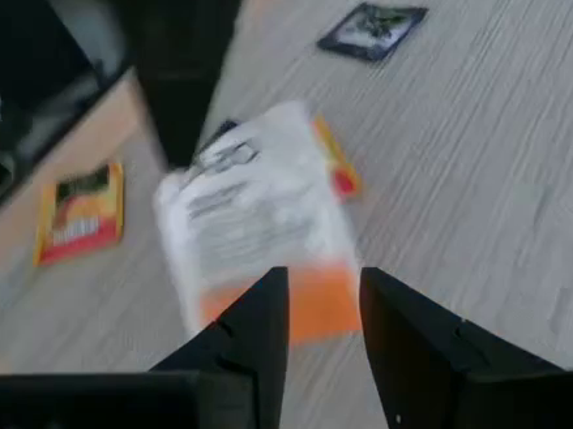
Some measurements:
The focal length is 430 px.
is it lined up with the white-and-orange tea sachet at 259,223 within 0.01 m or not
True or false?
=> False
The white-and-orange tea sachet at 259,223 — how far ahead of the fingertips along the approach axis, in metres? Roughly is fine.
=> 0.04 m
